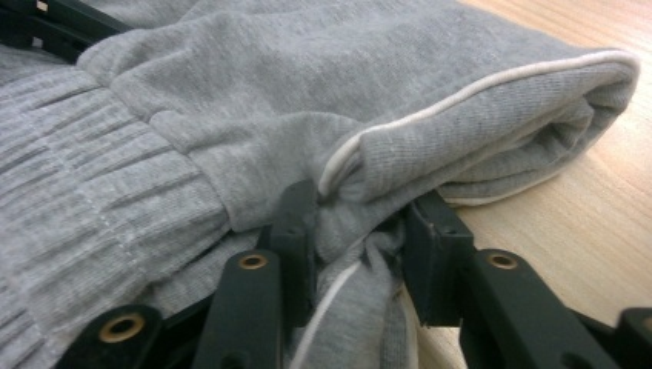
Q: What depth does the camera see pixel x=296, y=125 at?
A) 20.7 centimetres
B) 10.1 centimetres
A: B
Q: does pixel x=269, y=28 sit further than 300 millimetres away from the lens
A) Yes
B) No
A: B
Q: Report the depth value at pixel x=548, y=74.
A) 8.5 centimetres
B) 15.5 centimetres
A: A
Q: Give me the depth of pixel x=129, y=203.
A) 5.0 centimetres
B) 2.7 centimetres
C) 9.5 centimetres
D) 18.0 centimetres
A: C
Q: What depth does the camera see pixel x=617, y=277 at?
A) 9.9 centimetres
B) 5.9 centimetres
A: A
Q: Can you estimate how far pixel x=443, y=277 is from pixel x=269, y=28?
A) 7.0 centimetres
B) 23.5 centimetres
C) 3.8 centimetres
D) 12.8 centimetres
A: D
